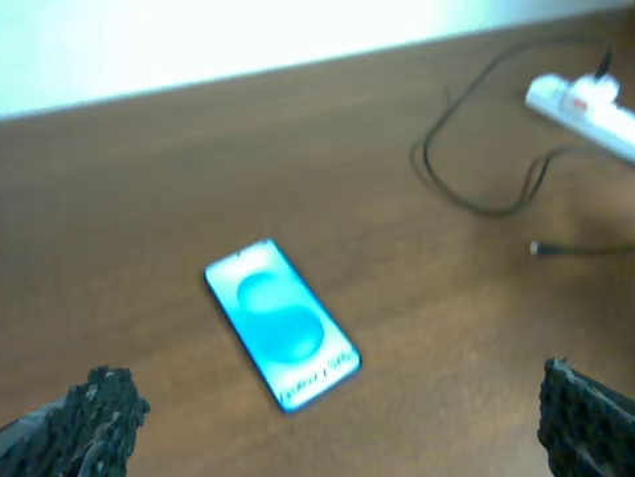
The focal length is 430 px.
Along the gripper's pointing direction, how far is the fingertip plane from the phone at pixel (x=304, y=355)?

roughly 7.8 inches

is the phone more right than the gripper fingers
(Y/N)

N

